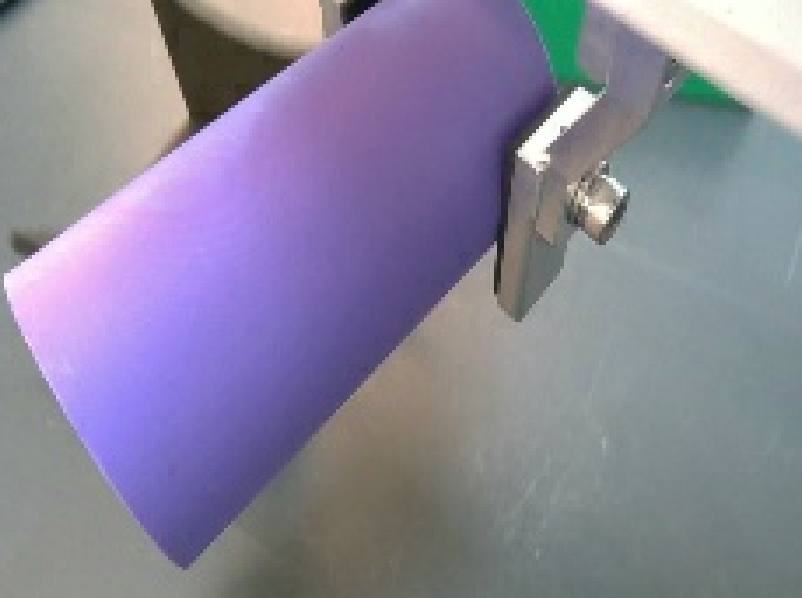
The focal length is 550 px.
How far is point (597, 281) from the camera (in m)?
0.25
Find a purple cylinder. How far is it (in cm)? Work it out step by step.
Position in the image: (215, 312)
Opposite edges: (81, 431), (551, 84)
Span in the image = sqrt((551 - 81)**2 + (431 - 84)**2) = 584 px
Physical span ~ 10.6 cm
Depth = focal length * physical span / span in the image = 550 * 10.6 / 584 = 10.0 cm
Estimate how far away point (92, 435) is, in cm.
8.4
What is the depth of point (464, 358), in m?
0.23
